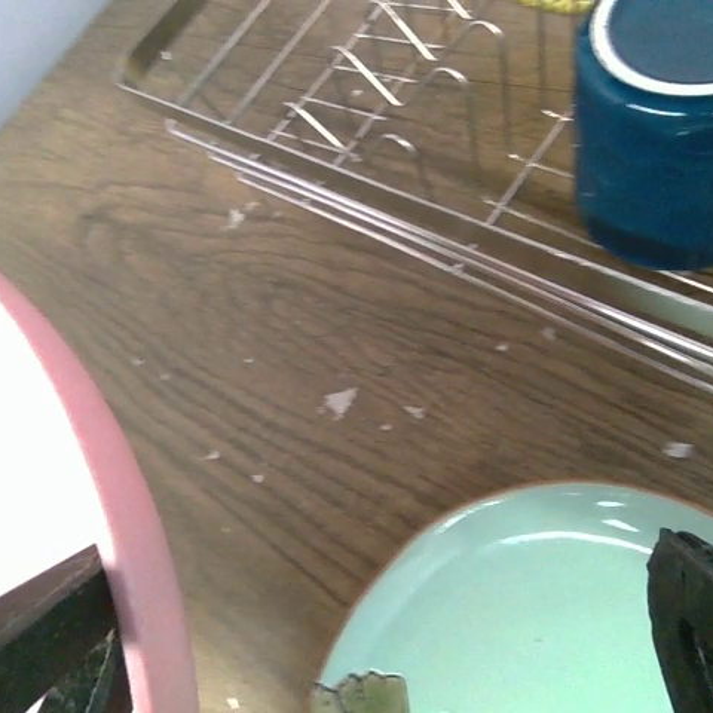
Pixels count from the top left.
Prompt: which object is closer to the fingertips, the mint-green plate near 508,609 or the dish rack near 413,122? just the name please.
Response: the mint-green plate

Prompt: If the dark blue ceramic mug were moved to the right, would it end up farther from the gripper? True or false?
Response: true

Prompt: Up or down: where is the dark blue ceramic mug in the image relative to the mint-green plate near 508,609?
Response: up

